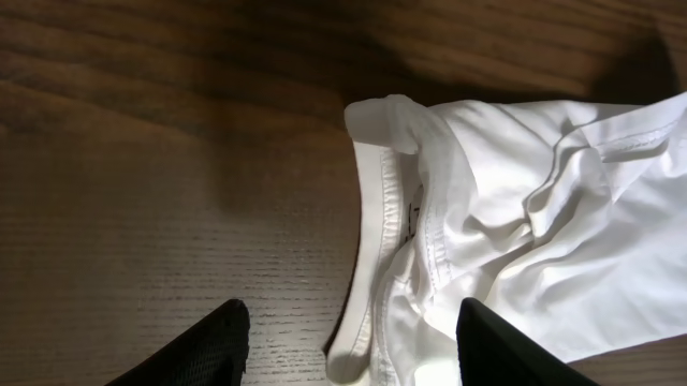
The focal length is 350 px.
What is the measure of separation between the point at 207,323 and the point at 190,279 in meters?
0.103

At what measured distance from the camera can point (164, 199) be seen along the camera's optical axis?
16.0 cm

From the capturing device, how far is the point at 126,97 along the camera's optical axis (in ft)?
0.494

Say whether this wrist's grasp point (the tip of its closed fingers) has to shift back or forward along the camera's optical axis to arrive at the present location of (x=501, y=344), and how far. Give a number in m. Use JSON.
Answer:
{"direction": "back", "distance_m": 0.027}

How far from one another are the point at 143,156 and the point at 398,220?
12.4 cm

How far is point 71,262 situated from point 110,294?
22 mm

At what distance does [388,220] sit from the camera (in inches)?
7.06

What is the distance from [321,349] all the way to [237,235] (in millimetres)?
78

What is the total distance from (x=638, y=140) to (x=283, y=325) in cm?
22.6

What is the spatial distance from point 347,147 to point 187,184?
78 mm

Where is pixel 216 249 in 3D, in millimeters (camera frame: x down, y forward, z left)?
(27, 169, 63)

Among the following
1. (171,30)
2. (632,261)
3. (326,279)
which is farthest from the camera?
(632,261)

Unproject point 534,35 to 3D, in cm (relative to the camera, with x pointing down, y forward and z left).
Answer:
(-8.7, 19.0, -10.3)

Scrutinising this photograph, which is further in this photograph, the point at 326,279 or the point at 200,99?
the point at 326,279

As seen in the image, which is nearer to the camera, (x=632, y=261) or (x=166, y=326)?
(x=166, y=326)

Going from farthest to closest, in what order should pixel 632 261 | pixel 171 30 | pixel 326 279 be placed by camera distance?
pixel 632 261, pixel 326 279, pixel 171 30

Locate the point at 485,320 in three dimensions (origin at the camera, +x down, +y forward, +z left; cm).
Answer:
(2.8, 7.8, -3.1)

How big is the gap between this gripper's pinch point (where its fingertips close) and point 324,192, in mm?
89

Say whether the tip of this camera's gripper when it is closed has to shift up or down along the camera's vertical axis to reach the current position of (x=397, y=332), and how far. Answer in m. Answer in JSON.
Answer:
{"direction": "down", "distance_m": 0.039}

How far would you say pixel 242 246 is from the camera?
0.172 m

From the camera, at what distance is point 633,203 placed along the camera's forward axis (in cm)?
21.2

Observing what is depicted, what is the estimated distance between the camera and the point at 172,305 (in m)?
0.168

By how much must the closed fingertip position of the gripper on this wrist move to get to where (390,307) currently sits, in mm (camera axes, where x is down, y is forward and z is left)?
(25, 84, -24)

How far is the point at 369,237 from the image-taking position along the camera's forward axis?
0.182 metres

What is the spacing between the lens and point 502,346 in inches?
2.67

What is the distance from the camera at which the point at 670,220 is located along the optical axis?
0.215 meters
